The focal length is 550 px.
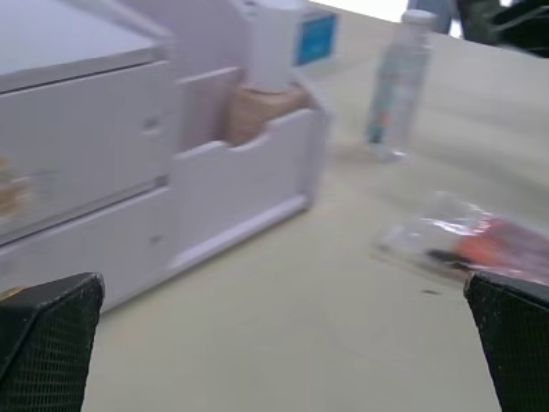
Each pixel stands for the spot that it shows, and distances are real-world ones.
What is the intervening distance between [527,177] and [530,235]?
0.277 feet

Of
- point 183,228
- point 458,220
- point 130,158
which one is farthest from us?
point 458,220

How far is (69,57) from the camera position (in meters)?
0.180

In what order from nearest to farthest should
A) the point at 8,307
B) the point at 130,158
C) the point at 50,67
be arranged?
the point at 8,307, the point at 50,67, the point at 130,158

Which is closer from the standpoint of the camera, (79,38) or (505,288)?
(505,288)

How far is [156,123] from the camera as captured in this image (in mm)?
212

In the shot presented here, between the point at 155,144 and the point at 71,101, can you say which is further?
the point at 155,144

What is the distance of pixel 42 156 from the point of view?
0.581 feet

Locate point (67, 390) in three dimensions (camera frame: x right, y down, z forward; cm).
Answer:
(-3.1, 2.7, 7.7)

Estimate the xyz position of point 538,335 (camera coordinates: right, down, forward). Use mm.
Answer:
(38, 19, 80)

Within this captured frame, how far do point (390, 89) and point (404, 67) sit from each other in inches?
0.66

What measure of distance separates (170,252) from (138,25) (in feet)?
0.333

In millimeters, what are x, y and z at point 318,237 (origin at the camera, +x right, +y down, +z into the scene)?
(25, 18, 316)

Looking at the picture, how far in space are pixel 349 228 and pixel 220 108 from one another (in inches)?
4.08

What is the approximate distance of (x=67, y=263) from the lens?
0.203 metres

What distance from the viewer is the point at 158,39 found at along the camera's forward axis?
201 mm

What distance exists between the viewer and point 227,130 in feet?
0.968

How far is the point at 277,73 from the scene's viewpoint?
0.967ft

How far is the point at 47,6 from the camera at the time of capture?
22.5cm

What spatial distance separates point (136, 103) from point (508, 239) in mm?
233

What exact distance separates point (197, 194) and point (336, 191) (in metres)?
0.131

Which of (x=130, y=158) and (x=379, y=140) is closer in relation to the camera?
(x=130, y=158)

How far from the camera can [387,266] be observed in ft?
0.977
